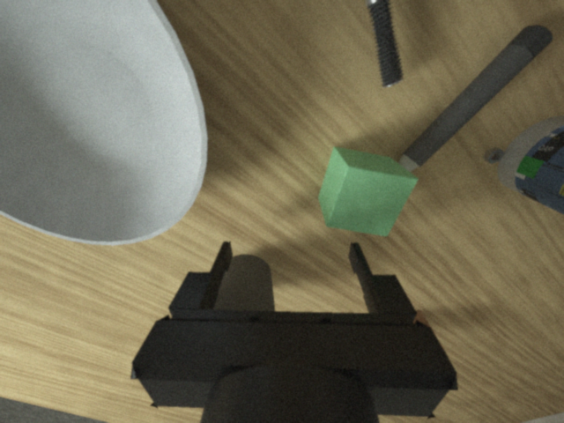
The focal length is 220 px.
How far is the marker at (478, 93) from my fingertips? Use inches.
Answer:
Roughly 6.0 in.
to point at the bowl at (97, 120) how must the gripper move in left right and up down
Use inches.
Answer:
Jog 5.3 in to the left and 3.5 in up.
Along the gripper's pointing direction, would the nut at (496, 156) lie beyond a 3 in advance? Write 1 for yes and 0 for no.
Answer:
0
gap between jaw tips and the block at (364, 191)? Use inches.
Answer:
I estimate 2.8 in.
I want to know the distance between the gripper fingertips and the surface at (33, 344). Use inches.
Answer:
The gap is 16.5 in.
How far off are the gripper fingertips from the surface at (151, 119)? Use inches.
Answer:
Roughly 5.3 in.
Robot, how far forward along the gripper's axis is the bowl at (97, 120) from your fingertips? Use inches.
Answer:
0.9 in from the fingertips.
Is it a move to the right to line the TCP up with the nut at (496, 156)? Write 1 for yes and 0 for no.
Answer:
1
